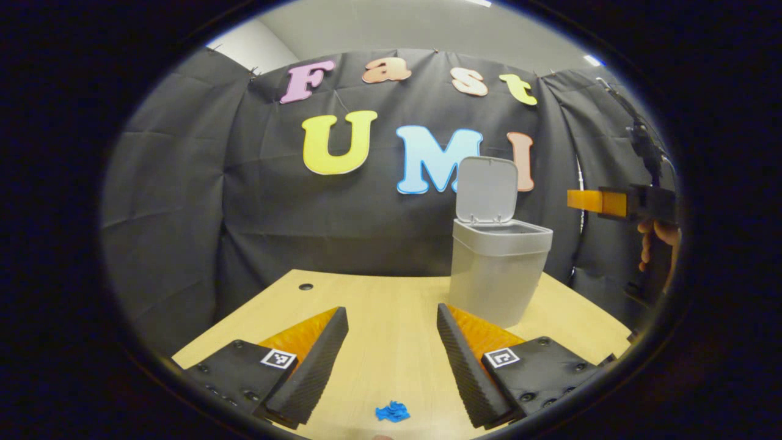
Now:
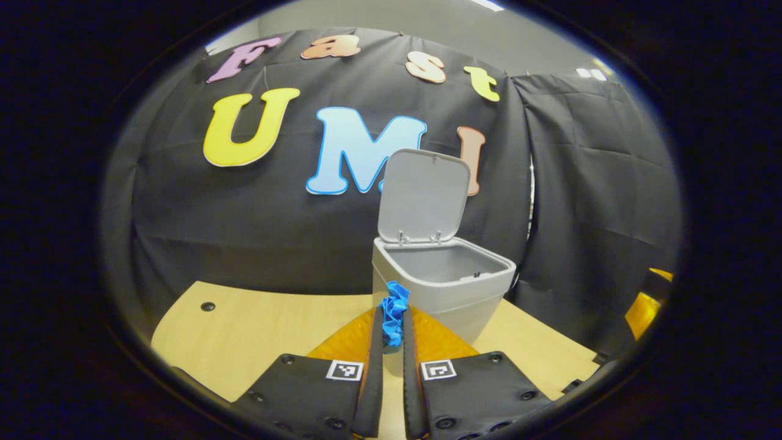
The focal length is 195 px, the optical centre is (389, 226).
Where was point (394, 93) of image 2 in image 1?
[450, 110]
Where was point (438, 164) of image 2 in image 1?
[493, 166]
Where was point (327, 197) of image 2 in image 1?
[413, 195]
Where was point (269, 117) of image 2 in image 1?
[358, 135]
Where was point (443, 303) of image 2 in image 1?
[499, 252]
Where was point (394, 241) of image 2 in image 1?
[468, 221]
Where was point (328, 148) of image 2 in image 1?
[411, 159]
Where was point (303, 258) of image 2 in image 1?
[394, 244]
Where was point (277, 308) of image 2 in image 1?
[370, 285]
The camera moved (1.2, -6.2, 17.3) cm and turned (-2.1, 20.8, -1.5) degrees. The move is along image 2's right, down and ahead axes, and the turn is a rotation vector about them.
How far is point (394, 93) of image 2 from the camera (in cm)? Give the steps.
In image 1: (450, 110)
Lens distortion: too large to triangulate
Depth by eye ~ 52.5 cm
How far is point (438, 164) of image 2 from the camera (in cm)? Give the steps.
In image 1: (493, 166)
Lens distortion: too large to triangulate
Depth by eye ~ 38.7 cm
